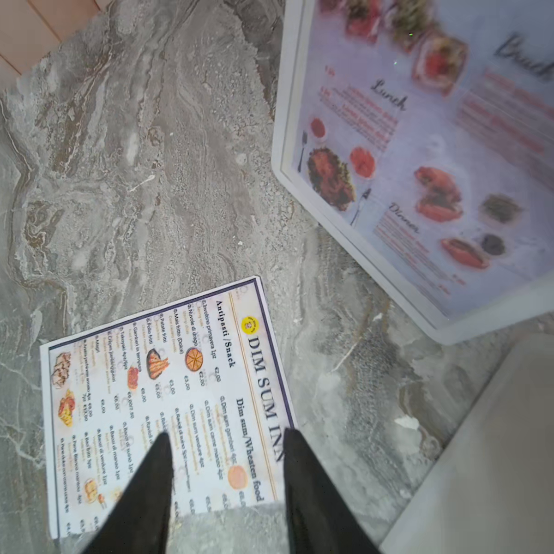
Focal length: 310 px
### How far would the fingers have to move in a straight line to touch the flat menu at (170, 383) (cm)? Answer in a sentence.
The flat menu at (170, 383) sits 15.4 cm from the gripper's fingertips.

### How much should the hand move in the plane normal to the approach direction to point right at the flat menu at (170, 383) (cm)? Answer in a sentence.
The sideways and vertical offset from the gripper's axis to the flat menu at (170, 383) is 4.8 cm to the left and 9.0 cm down.

